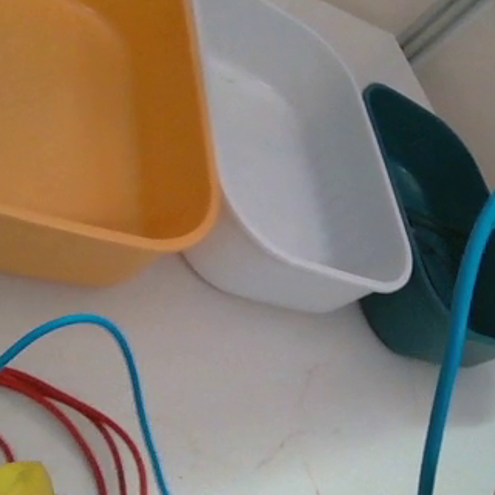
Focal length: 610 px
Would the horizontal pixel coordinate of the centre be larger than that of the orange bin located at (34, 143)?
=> Yes
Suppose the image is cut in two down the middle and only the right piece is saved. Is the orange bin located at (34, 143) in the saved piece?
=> No
